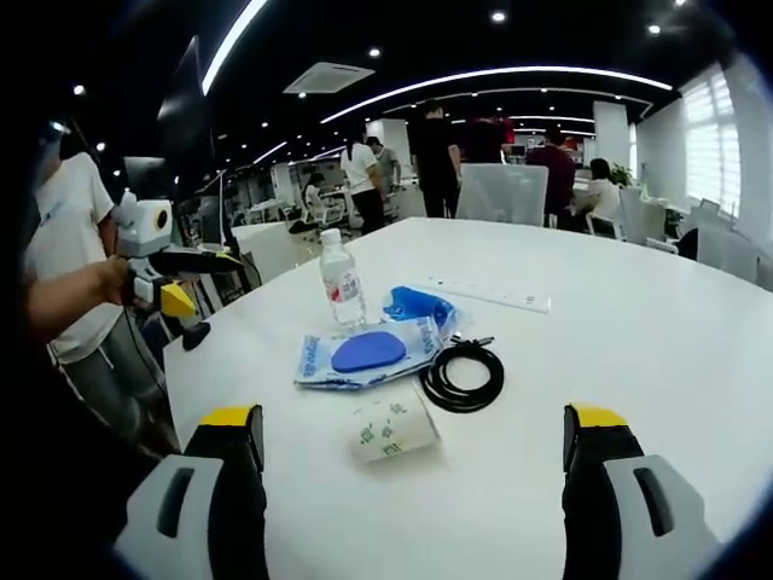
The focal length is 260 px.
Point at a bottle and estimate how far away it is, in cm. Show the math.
Location: (336, 262)
Edge pixels: (324, 281), (357, 273)
Size in the image = √((357 − 324)² + (281 − 273)²) = 34 px
Physical size ≈ 5.7 cm
Depth = focal length × physical size / size in the image = 260 × 5.7 / 34 = 43.6 cm
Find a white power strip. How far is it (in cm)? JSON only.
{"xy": [533, 302], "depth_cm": 47.2}
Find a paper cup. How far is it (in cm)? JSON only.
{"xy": [395, 425], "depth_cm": 21.8}
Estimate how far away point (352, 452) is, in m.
0.251
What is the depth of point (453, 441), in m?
0.251
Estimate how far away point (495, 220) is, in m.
1.153
